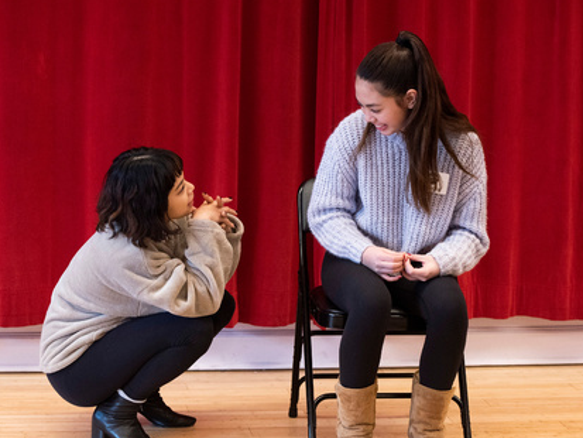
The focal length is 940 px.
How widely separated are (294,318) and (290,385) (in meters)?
0.24

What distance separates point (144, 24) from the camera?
302 centimetres

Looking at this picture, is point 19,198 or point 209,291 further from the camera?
point 19,198

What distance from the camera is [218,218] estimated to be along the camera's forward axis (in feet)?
7.91

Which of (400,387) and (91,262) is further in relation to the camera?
(400,387)

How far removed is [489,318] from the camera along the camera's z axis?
3.43 meters

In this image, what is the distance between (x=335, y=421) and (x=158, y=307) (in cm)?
73

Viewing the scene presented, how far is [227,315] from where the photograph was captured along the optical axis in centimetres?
255

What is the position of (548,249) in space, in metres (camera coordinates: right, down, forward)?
(0.90, 0.11, 3.32)

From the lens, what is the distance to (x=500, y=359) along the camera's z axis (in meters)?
3.44

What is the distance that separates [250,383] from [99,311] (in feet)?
2.92

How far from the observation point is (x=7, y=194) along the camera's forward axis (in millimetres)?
2983

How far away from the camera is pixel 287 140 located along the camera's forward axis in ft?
10.3

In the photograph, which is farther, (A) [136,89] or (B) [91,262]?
(A) [136,89]

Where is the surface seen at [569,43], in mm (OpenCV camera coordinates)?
(947, -599, 3246)

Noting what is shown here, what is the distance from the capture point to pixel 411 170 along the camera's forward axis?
2.40 m

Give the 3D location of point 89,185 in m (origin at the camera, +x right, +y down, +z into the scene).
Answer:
(-0.65, -0.11, 3.02)

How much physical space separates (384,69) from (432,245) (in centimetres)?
49

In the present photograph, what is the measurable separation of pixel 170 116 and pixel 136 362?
101 cm

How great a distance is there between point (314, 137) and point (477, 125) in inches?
22.3

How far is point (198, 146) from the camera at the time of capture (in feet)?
10.1
